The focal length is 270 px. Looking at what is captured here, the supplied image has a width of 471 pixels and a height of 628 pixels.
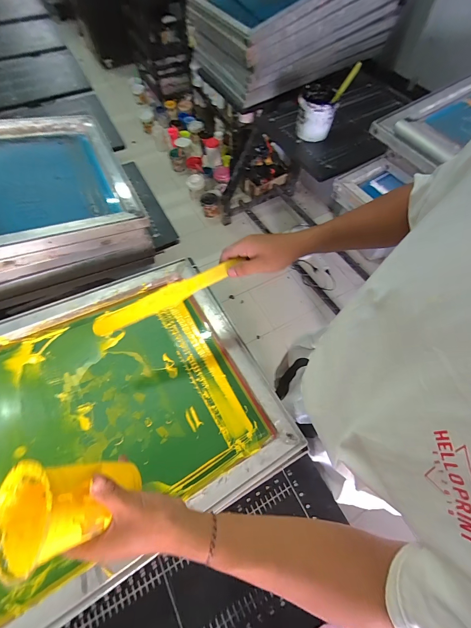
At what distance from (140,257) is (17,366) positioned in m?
0.344

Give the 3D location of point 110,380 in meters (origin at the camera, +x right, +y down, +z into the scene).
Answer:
(-0.230, 0.123, 0.502)

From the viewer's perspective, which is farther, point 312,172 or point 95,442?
point 312,172

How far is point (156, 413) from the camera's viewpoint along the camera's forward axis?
0.485m

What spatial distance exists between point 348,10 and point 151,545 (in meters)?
1.346

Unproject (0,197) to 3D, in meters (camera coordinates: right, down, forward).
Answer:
(-0.513, -0.255, 0.595)

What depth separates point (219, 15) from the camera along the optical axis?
3.036ft

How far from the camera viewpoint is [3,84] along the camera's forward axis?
45.31 inches

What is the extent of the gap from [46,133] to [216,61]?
0.736 meters

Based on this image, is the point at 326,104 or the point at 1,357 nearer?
the point at 1,357

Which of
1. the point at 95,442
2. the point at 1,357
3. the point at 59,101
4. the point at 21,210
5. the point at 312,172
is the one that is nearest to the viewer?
the point at 95,442

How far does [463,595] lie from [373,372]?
7.14 inches

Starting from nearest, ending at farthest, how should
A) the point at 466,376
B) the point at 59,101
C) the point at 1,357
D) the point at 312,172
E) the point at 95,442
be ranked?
the point at 466,376 < the point at 95,442 < the point at 1,357 < the point at 312,172 < the point at 59,101

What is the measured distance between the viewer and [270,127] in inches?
38.22

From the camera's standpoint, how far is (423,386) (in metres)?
0.246

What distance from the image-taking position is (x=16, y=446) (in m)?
0.438

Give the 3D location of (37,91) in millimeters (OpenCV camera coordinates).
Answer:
(-813, -910, 1116)

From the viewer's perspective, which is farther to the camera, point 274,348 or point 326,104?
point 274,348

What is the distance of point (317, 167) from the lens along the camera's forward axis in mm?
849

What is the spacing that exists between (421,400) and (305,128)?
2.956 feet

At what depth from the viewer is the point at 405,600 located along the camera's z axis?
0.806 feet

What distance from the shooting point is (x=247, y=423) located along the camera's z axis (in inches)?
19.50

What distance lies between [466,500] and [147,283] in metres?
0.569
